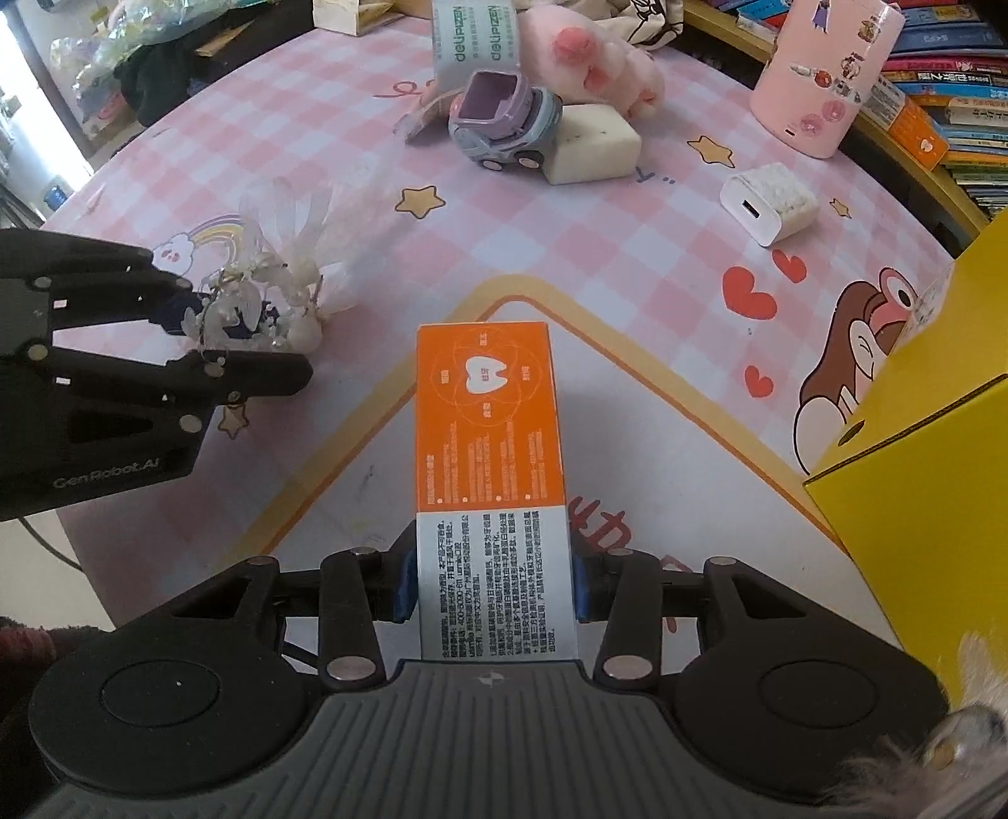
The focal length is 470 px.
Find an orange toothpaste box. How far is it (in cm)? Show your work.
Location: (491, 510)
Edge pixels: (417, 496), (564, 489)
Apparent span = √((564 − 417)² + (496 − 489)²) = 147 px
True span ≈ 3.5 cm
Depth = focal length × true span / apparent span = 470 × 3.5 / 147 = 11.2 cm
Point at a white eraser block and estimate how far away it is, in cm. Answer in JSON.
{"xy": [596, 143], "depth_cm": 21.3}
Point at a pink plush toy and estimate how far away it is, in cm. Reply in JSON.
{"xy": [568, 55], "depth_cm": 19.4}
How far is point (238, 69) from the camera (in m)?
0.305
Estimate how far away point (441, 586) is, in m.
0.105
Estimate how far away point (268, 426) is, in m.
0.185
